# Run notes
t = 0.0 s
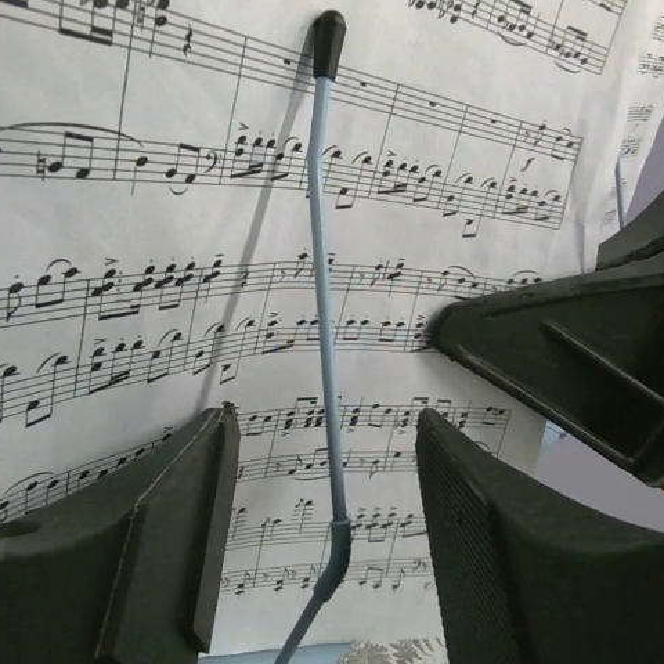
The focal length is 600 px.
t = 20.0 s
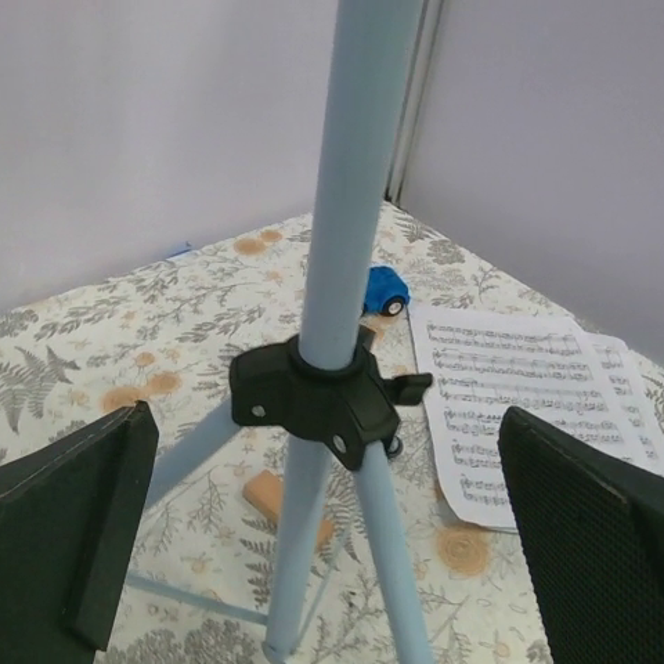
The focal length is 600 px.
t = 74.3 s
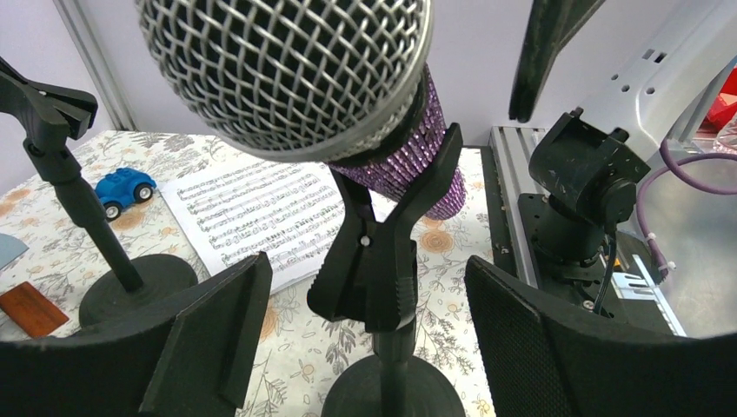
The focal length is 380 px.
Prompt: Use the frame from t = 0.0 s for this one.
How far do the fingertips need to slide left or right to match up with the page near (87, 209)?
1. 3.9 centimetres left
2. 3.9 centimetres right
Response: 1. 3.9 centimetres left

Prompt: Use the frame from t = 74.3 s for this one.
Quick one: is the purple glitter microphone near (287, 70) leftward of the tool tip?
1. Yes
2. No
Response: 1. Yes

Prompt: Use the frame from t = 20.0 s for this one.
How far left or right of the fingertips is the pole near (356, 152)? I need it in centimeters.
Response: 0.9 centimetres right

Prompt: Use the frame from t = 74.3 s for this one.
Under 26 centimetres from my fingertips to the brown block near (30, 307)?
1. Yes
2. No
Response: 2. No

